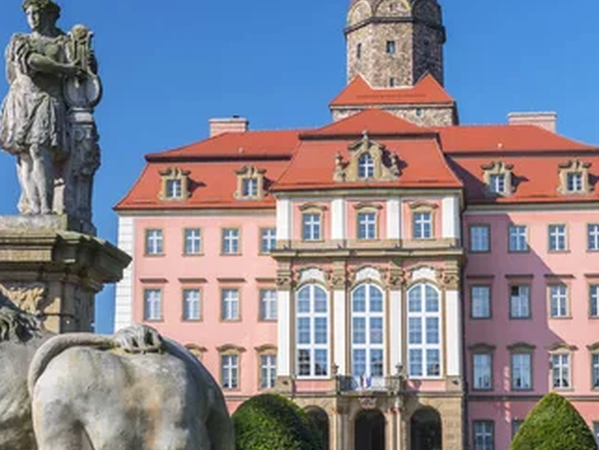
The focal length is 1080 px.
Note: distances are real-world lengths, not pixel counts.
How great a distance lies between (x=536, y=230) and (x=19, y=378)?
1858 inches

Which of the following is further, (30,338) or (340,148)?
(340,148)

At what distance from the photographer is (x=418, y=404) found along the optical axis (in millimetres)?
45225

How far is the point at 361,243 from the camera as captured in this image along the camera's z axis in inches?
1830

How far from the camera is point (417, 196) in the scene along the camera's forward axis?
46.7 meters

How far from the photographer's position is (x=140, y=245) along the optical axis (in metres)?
50.7

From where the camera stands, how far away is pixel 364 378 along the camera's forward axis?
45167mm

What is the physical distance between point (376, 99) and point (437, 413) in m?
18.9

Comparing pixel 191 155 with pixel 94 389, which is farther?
pixel 191 155

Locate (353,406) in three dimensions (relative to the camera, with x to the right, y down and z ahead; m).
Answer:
(2.25, 7.55, 44.97)

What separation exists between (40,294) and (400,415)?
124 feet

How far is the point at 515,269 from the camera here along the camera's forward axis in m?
49.7

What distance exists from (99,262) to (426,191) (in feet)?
127

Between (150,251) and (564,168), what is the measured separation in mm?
19699

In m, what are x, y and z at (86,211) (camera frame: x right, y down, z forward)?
(-1.71, -0.11, 8.63)

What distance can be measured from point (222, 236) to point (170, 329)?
198 inches

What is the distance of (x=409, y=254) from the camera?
152ft

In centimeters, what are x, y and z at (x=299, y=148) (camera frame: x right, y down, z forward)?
(0, -350, 4919)

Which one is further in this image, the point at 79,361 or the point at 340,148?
the point at 340,148

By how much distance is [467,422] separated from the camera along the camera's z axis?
47.2 m

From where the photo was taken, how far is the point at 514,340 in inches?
1935
